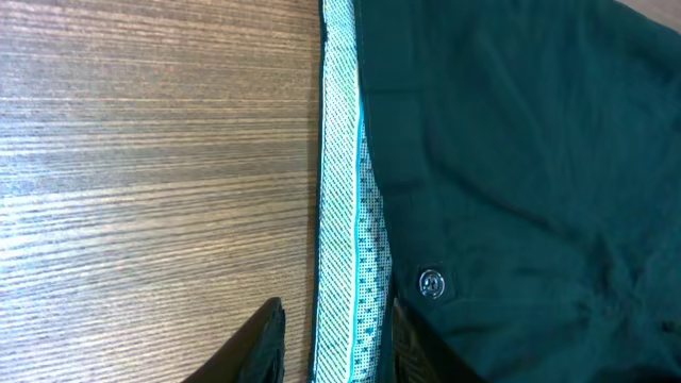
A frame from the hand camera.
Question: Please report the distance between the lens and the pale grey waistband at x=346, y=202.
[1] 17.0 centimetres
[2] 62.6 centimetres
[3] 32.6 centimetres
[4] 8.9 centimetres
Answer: 1

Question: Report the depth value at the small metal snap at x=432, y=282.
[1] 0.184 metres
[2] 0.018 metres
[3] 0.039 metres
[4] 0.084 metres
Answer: 1

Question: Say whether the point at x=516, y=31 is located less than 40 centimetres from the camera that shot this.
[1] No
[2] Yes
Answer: 2

